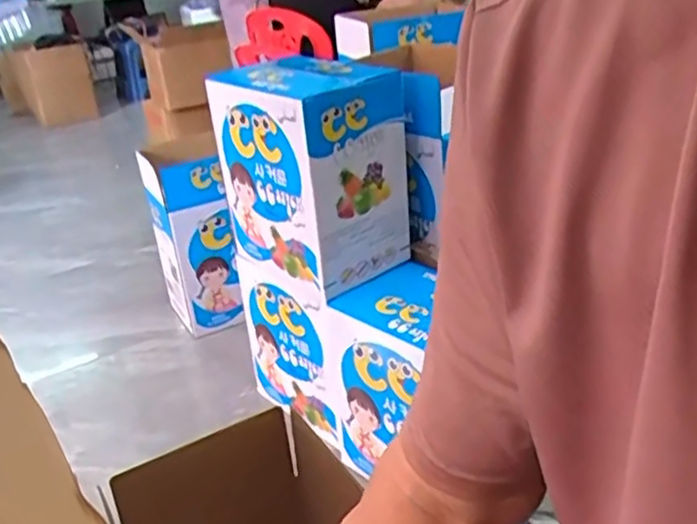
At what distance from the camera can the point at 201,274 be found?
1.794 m

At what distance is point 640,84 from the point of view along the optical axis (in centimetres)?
22.5

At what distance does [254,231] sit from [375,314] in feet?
1.014

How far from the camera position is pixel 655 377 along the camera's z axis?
21.7cm

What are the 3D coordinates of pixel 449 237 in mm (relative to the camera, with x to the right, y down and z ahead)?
(45, -11, 306)

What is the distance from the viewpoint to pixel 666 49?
21.9 centimetres

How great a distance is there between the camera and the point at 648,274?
23.0 centimetres

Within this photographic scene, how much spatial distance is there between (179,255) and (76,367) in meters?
0.430

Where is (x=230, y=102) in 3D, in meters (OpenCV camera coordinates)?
(-0.210, -0.282, 1.222)

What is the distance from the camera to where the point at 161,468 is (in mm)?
746

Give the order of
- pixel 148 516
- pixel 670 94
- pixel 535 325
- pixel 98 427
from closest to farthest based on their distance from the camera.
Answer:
pixel 670 94, pixel 535 325, pixel 148 516, pixel 98 427

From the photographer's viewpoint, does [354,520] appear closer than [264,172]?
Yes

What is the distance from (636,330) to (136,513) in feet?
2.137

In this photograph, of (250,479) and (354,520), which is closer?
(354,520)

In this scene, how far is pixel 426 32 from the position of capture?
1.840 m

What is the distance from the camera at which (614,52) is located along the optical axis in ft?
0.747

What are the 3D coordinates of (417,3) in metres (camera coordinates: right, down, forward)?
(0.213, -0.798, 2.123)

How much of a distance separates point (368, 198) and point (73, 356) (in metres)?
1.082

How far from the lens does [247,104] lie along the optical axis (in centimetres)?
117.7

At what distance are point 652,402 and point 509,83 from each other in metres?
0.123

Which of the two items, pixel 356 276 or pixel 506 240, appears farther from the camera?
pixel 356 276

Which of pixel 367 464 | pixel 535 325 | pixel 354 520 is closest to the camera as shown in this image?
pixel 535 325

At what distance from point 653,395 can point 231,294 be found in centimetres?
166.9
